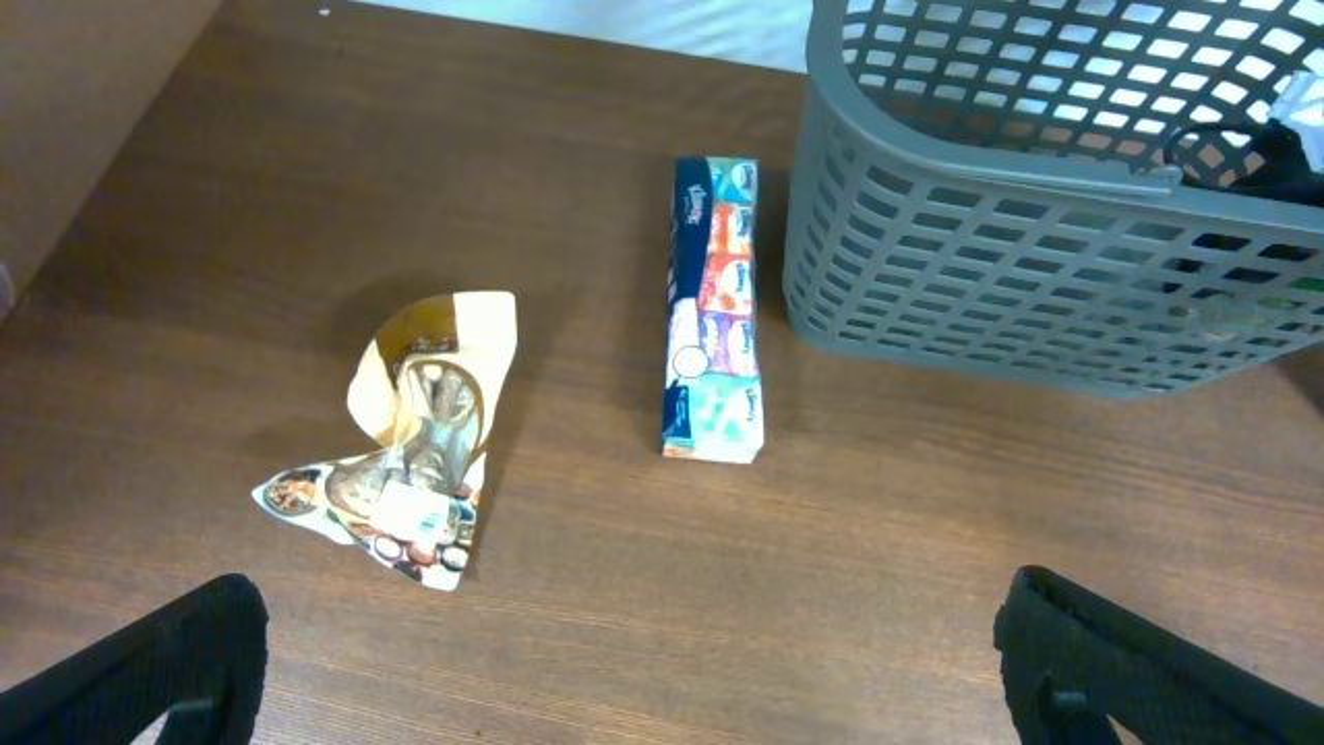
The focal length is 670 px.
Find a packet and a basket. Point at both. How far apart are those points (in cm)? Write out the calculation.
Packet: at (387, 499), depth ≈ 45.8 cm
Basket: at (1008, 251), depth ≈ 38.6 cm
Difference in the image plane ≈ 41.8 cm
Depth difference = 45.8 - 38.6 = 7.2 cm
Total distance = √(difference in the image plane² + depth difference²) = √(41.8² + 7.2²) = 42.4 cm
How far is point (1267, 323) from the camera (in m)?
0.428
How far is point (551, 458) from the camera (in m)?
0.523
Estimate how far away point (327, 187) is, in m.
0.621
